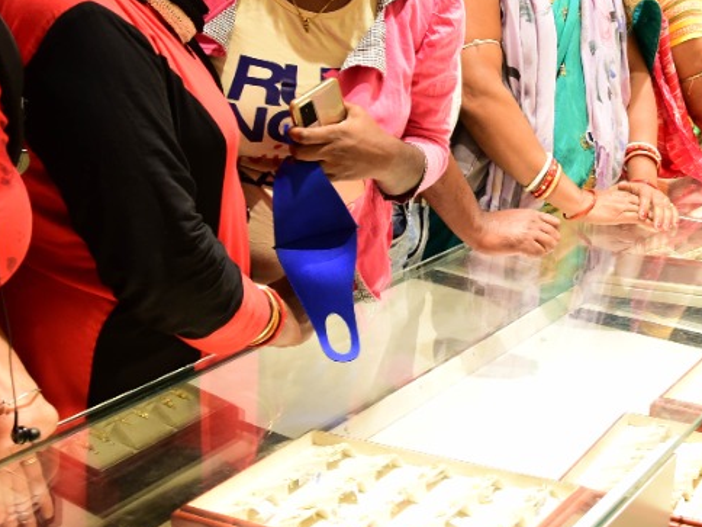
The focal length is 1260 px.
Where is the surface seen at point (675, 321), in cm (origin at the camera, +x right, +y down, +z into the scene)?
(52, 9, 199)

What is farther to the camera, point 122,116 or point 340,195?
point 340,195

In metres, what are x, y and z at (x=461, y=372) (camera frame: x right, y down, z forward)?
(0.16, 0.16, 1.87)

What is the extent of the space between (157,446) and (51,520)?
0.60 feet

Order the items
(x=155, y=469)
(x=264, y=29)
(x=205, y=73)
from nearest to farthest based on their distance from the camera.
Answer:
(x=155, y=469) < (x=205, y=73) < (x=264, y=29)

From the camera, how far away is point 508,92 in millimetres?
2618

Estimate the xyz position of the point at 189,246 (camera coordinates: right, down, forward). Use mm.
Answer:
(-199, -22, 1601)

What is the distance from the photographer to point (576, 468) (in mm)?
1571

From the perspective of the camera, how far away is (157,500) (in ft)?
4.73

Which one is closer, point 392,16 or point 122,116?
point 122,116

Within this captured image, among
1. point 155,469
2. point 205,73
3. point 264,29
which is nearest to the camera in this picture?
point 155,469

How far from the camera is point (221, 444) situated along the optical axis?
1.55 meters

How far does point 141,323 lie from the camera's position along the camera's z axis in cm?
174

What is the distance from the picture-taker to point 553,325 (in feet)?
6.59

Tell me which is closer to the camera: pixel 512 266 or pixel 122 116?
pixel 122 116

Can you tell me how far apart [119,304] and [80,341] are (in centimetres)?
8

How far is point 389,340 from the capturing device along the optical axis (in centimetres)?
188

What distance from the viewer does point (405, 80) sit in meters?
2.18

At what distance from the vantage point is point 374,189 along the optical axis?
2.20 metres

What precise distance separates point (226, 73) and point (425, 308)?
0.50m

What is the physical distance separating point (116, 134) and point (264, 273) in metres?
0.53

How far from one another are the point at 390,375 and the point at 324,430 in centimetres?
19

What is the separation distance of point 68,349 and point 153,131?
0.35 meters
